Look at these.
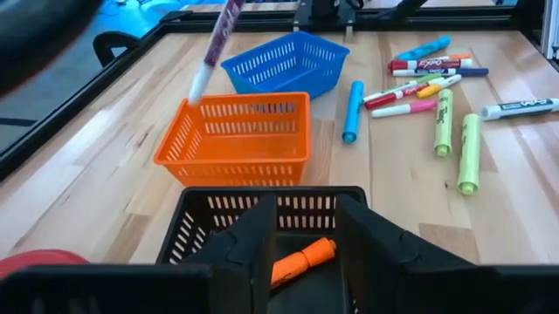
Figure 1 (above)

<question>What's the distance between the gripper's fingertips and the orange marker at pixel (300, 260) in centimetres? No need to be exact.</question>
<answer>Approx. 14 centimeters</answer>
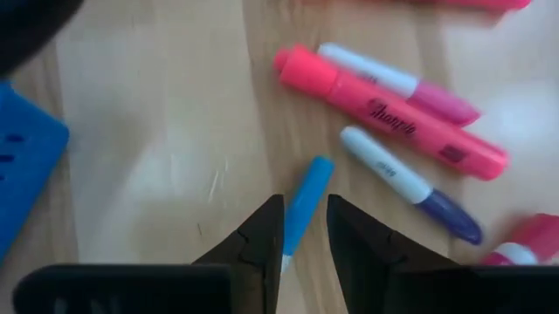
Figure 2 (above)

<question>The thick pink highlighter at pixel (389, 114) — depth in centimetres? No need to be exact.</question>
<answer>Approx. 13 centimeters</answer>
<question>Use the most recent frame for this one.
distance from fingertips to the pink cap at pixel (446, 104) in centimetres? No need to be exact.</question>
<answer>Approx. 9 centimeters</answer>
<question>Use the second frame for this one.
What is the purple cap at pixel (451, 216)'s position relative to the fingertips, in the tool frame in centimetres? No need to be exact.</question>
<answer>Right by 7 centimeters, down by 2 centimeters, forward by 2 centimeters</answer>
